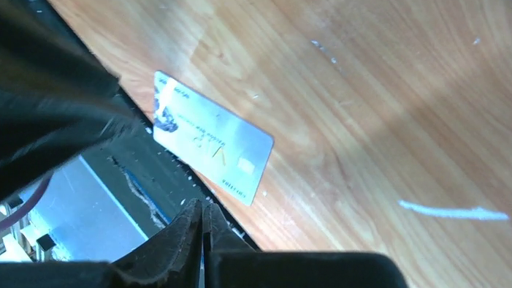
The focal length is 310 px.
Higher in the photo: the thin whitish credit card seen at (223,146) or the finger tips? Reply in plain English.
The thin whitish credit card seen at (223,146) is higher in the photo.
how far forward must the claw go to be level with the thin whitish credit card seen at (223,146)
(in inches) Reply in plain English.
Along the gripper's pointing direction, the thin whitish credit card seen at (223,146) lies ahead of the fingertips by 1.8 inches.
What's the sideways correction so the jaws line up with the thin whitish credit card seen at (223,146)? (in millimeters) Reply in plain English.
Compared with the fingertips, the thin whitish credit card seen at (223,146) sits off to the side by 11 millimeters right.
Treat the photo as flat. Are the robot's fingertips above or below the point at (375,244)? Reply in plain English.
The robot's fingertips appear above the point at (375,244) in the photo.
